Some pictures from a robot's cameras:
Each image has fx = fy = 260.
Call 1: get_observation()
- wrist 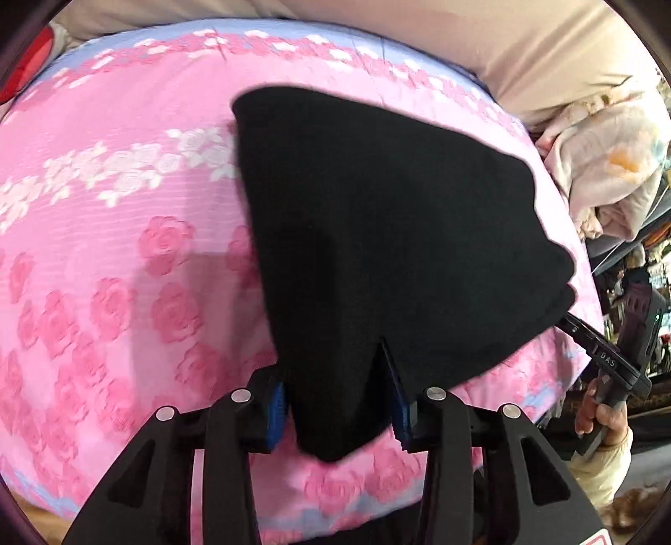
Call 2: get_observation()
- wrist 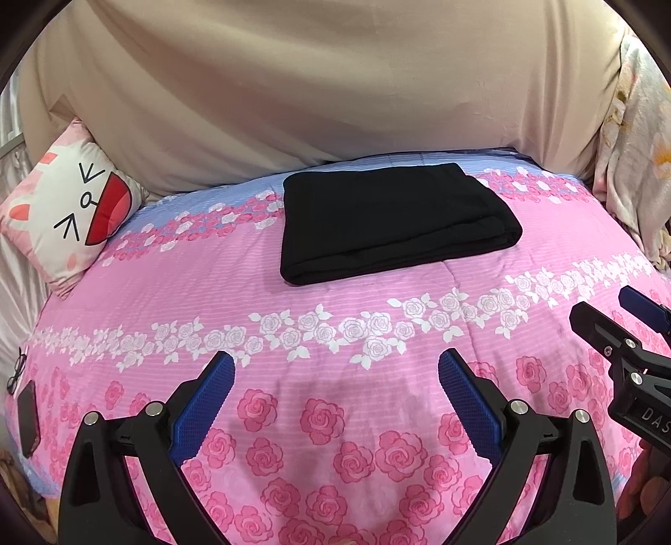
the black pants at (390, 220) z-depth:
276 mm
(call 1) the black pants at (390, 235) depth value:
158 mm
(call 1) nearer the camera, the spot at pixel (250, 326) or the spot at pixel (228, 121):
the spot at pixel (250, 326)
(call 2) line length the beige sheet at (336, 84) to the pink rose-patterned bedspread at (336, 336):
368 mm
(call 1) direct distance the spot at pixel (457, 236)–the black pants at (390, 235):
64 mm
